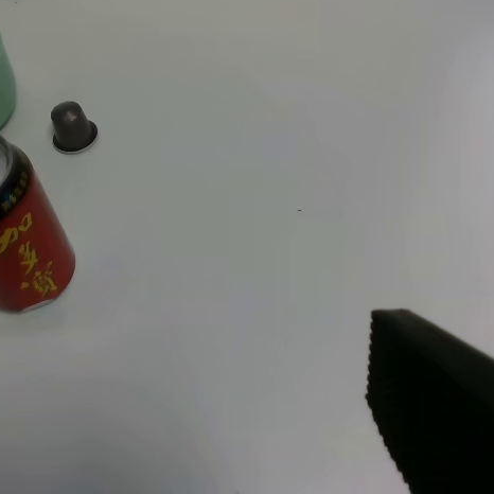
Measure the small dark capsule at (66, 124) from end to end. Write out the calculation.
Physical size ≈ 3.7 cm
Opposite edges: (54, 108), (84, 147)
Apparent size = sqrt((84 - 54)^2 + (147 - 108)^2) = 49 px
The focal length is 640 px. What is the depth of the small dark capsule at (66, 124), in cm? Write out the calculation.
Depth = focal length * physical size / apparent size = 640 * 3.7 / 49 = 48.3 cm
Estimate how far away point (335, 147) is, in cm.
46.9
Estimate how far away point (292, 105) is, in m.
0.50
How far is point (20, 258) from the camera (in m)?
0.37
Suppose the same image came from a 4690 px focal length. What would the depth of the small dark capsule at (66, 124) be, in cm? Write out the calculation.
Depth = focal length * physical size / apparent size = 4690 * 3.7 / 49 = 354.1 cm
